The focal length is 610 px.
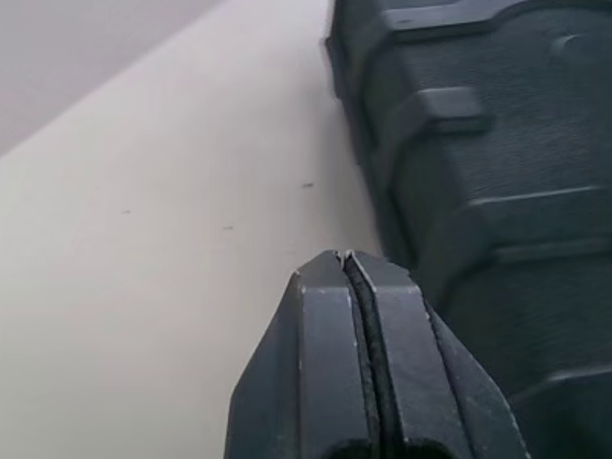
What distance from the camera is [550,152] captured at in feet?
0.48

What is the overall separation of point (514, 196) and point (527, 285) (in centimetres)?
2.4

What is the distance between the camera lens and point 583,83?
0.17m

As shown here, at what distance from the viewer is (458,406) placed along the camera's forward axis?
64mm

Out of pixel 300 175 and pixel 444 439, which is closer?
pixel 444 439

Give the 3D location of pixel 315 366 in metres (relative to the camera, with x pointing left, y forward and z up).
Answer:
(-0.001, 0.065, -0.015)

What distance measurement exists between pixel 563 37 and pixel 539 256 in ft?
0.33

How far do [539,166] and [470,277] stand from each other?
3.6 cm

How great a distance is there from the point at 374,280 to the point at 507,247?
0.06 m

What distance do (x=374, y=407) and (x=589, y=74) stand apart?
15.0 cm

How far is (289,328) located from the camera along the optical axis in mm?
73

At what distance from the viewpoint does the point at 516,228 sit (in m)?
0.13

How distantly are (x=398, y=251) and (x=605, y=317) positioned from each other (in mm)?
67

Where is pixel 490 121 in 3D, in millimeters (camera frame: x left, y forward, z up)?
(-48, 157, 28)

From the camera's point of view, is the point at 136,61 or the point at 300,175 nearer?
the point at 300,175

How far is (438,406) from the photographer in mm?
63

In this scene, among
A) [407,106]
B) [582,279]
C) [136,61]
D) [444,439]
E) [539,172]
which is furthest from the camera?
[136,61]

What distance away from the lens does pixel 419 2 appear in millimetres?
207

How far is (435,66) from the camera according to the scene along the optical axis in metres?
0.18

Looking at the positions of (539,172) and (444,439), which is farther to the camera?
(539,172)

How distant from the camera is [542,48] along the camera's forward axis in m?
0.19

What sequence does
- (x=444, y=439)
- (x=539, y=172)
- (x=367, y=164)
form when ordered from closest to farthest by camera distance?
1. (x=444, y=439)
2. (x=539, y=172)
3. (x=367, y=164)

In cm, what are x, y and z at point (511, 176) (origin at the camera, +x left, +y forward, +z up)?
(-4.8, 14.1, 1.2)
